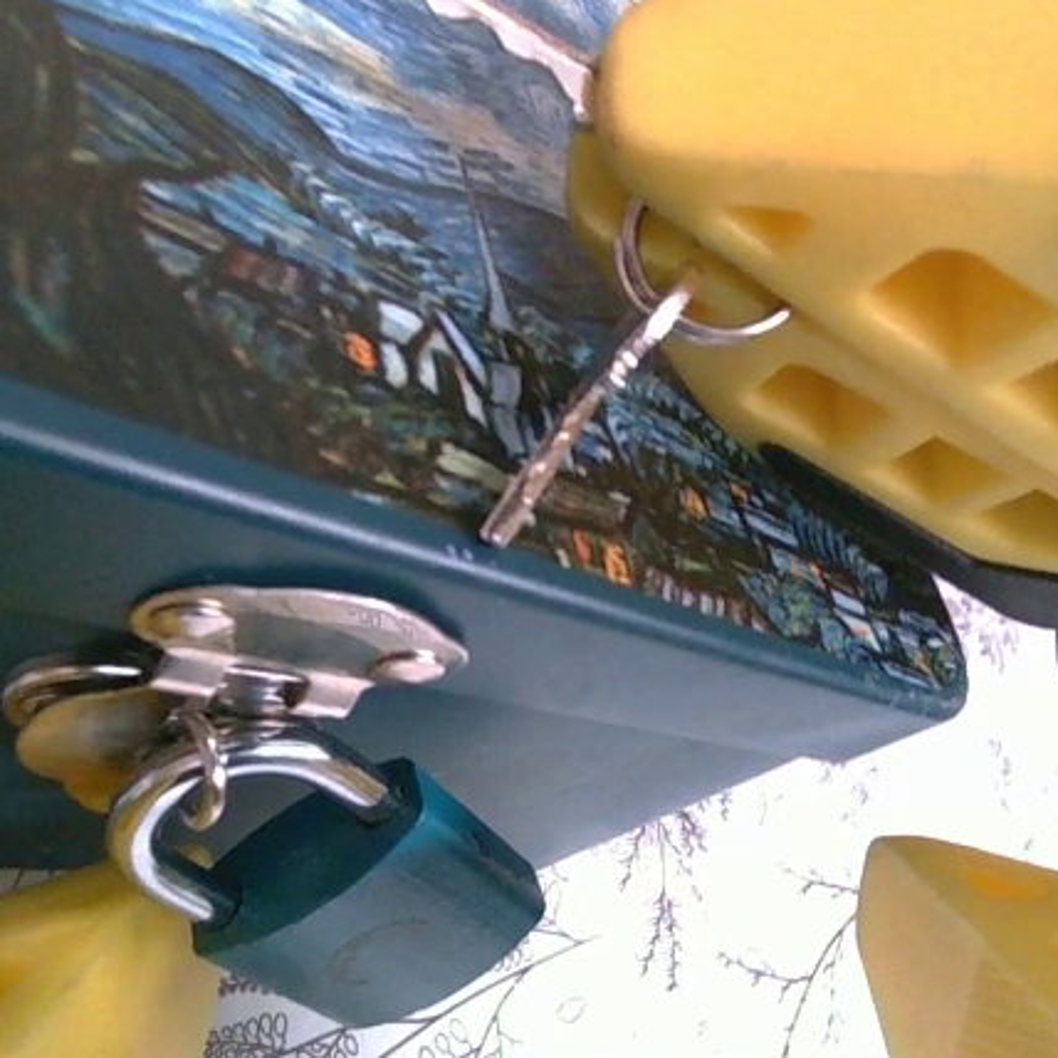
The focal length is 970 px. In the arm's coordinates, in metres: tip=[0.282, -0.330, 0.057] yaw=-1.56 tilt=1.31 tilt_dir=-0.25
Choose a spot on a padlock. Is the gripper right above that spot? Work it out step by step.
Padlock: pixel (374, 898)
Spot straight below the gripper: (305, 991)
Gap right in the picture ≈ -0.021 m (measured parallel to the ground, though from here the point appears right of the landing spot)
Gap up in the picture ≈ -0.008 m (measured parallel to the ground, though from here the point appears above the landing spot)
Picture right, in the arm's axes = (cos(yaw), sin(yaw)) = (cos(-1.56), sin(-1.56)) = (0.011, -1.000)
Picture up, in the arm's axes = (-sin(yaw), cos(yaw)) = (1.000, 0.011)
Move = gap right × picture right + gap up × picture up = -0.021 × (0.011, -1.000) + (-0.008) × (1.000, 0.011) = (-0.008, 0.021) m
Target = tip + move = (0.282, -0.330) + (-0.008, 0.021) = (0.274, -0.309) m
Length of the move = √((-0.008)² + 0.021²) = 0.022 m
Lined up (within 0.02 m)? 0.022 ≥ 0.02, so no
